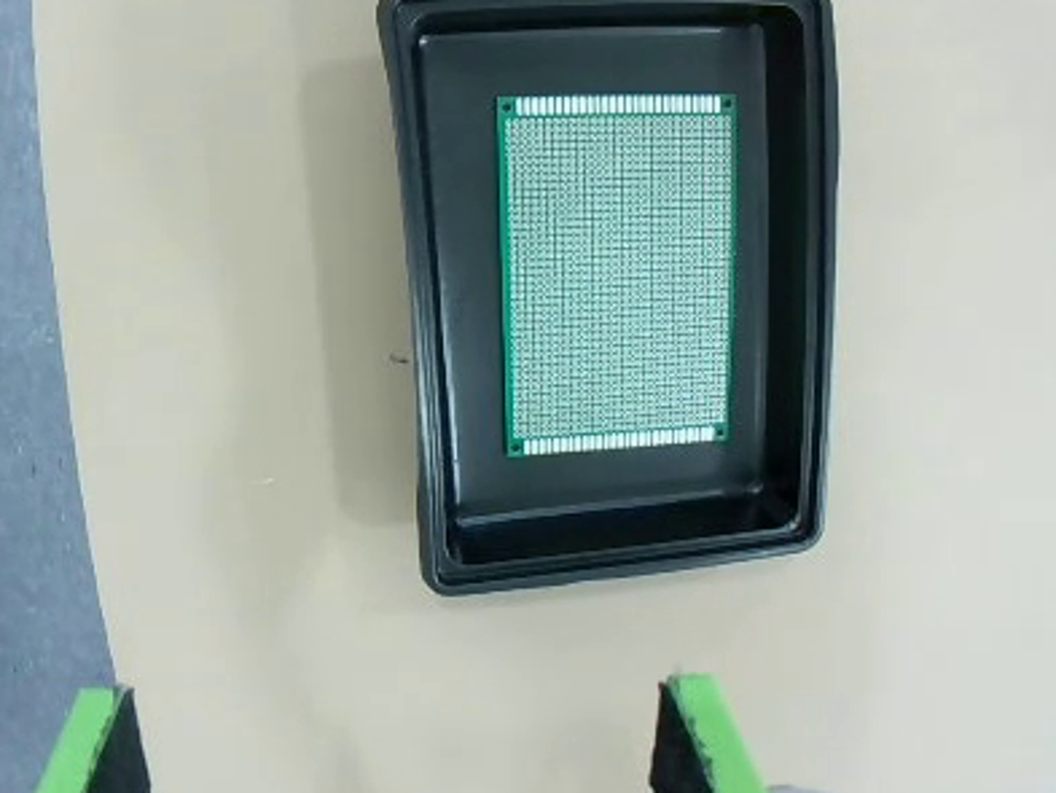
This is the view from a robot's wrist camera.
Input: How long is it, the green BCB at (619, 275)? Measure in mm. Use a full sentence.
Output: At full length, the green BCB at (619, 275) measures close to 119 mm.
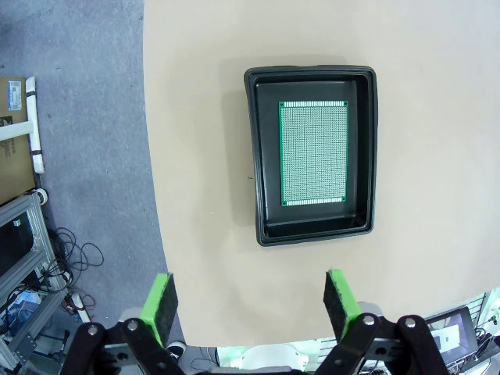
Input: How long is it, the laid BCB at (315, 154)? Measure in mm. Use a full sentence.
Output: At full length, the laid BCB at (315, 154) measures close to 119 mm.
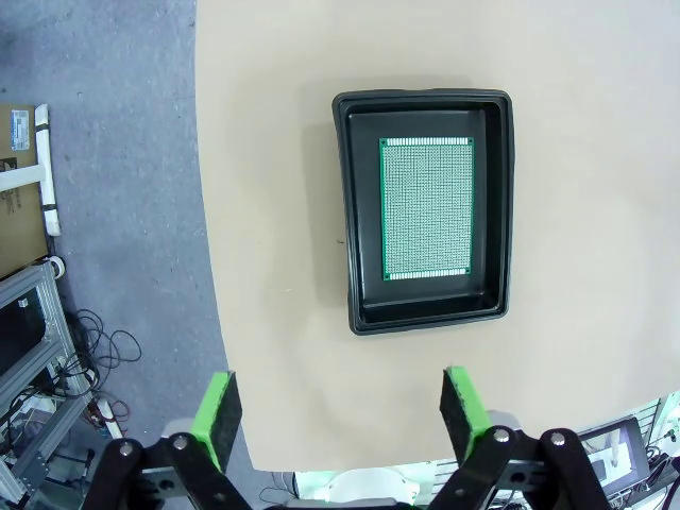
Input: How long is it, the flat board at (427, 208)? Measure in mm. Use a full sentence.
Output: At full length, the flat board at (427, 208) measures close to 119 mm.
